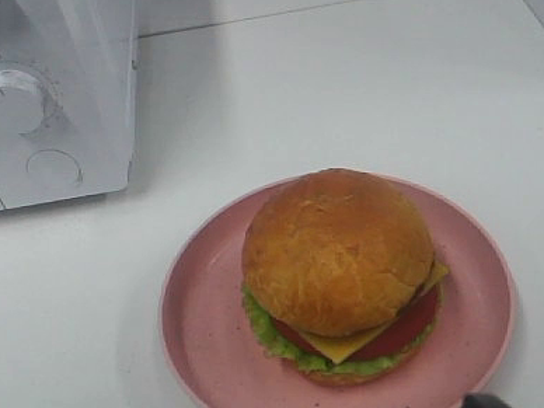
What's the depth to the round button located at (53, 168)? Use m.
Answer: 0.490
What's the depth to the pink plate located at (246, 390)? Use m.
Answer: 0.401
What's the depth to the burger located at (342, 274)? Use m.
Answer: 0.331
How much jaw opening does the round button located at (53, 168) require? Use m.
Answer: 0.035
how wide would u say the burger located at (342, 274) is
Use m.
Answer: 0.112
